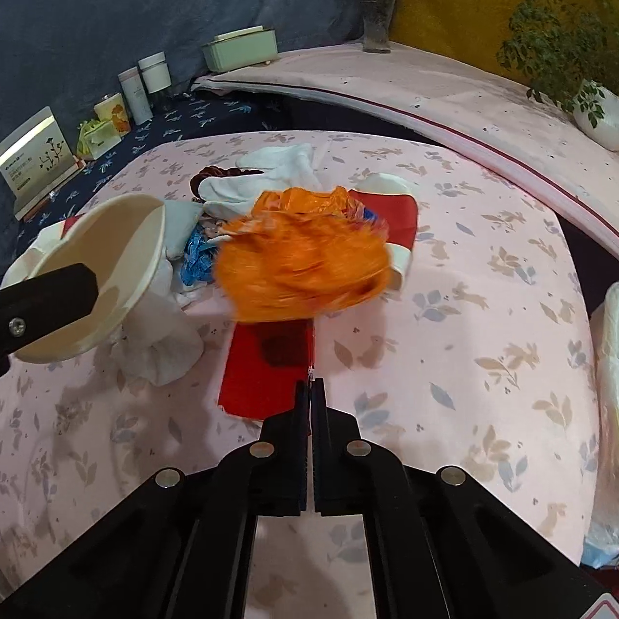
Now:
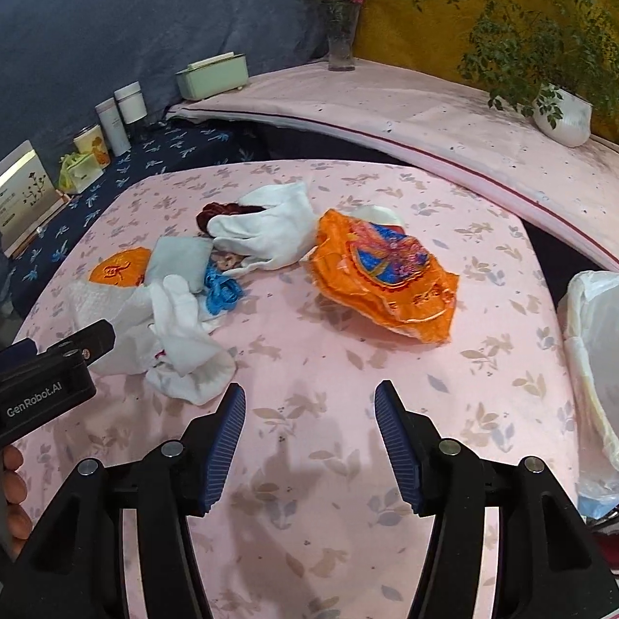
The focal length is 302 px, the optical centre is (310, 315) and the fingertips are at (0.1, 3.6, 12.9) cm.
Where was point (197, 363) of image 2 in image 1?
[156, 337]
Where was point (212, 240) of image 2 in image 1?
[202, 204]
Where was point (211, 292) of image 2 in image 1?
[188, 259]
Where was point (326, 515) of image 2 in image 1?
[278, 536]
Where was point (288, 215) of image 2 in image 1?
[286, 179]
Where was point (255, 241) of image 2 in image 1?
[246, 206]
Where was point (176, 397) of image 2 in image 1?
[138, 376]
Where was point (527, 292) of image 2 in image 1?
[560, 296]
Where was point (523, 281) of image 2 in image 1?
[557, 282]
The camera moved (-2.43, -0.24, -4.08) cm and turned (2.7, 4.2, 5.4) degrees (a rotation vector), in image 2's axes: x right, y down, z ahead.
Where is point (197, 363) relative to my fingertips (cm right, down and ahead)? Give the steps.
Match in image 1: (156, 337)
Lens distortion: too large to triangulate
Depth by eye ≈ 20.6 cm
Right of the camera ≈ -8.2 cm
Down from the camera ≈ 3.4 cm
Offset = (right, down, depth) - fingertips = (-8.2, 3.4, 20.6) - (0.1, 3.6, 12.9) = (-8.3, -0.2, 7.7) cm
Between the fingers? no
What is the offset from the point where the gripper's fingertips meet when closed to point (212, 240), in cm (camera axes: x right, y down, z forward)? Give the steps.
Match in image 1: (202, 204)
Lens distortion: too large to triangulate
Depth by eye ≈ 28.4 cm
Right of the camera ≈ -9.8 cm
Down from the camera ≈ -7.5 cm
Offset = (right, down, depth) - fingertips = (-9.8, -7.5, 28.4) - (0.1, 3.6, 12.9) = (-9.9, -11.1, 15.5) cm
Between the fingers? no
